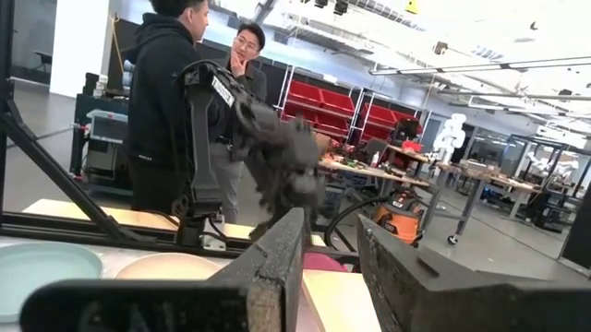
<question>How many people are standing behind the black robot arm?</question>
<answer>Two people</answer>
<question>What's the camera depth reading for the spot at 343,98? Report lengths in m. No need to be exact.</question>
<answer>4.4 m</answer>
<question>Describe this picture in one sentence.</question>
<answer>A gripper's dark jaws reach over a tabletop with plates, with a black robot arm beyond them and people standing and talking in a large workshop.</answer>
<question>How much distance separates the camera from the table located at 325,297? Report lengths in m. No need to be exact.</question>
<answer>0.4 m</answer>
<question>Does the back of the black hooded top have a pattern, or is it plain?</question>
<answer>Plain, no visible pattern</answer>
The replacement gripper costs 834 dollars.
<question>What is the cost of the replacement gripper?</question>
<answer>The replacement gripper costs 834 dollars.</answer>
<question>what is distance of the spot at 553,196 to the camera
Report lengths in m. No need to be exact.</question>
<answer>4.8 m</answer>
